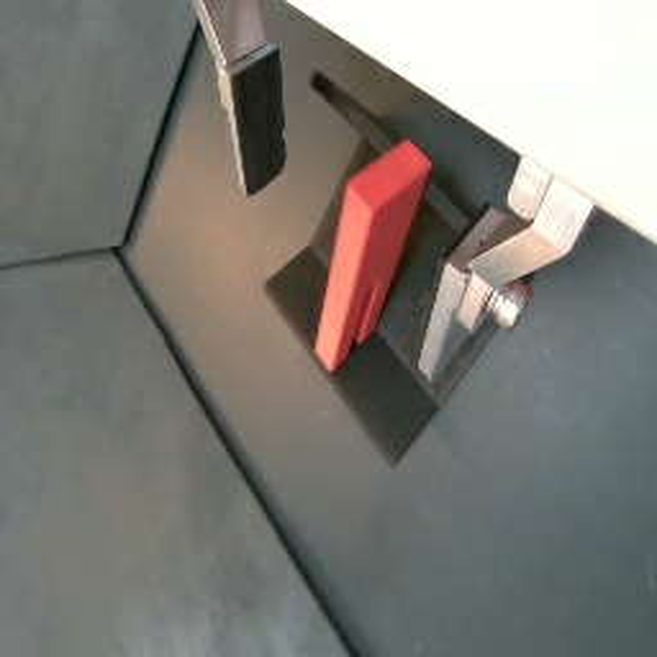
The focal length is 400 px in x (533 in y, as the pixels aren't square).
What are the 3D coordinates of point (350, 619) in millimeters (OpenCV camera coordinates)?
(22, 161, 294)

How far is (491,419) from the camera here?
0.233 metres

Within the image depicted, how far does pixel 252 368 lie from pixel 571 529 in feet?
0.745

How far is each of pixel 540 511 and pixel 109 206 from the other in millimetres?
391

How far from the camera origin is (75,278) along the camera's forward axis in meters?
0.389

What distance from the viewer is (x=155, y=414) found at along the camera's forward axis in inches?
13.48

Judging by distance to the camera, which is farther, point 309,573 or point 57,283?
point 57,283

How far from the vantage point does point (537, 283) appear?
215 mm

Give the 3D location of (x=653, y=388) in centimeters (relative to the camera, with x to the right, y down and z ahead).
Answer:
(16.1, 2.2, 19.3)

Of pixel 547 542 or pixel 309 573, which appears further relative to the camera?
pixel 309 573

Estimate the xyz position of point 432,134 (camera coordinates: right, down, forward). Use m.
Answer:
(0.066, -0.087, 0.237)

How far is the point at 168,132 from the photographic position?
0.354 metres

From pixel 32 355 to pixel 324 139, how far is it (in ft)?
0.990

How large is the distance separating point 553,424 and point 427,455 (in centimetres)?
7.3

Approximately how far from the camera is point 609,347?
200 mm

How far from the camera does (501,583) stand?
0.236m

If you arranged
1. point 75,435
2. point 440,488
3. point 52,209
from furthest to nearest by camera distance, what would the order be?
point 52,209
point 75,435
point 440,488

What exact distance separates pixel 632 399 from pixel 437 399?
0.096 m

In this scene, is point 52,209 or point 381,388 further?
point 52,209

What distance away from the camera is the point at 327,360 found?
0.236 metres

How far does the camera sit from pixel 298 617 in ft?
0.955

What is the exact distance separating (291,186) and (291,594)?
0.226 metres

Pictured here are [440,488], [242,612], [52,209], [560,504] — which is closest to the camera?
[560,504]
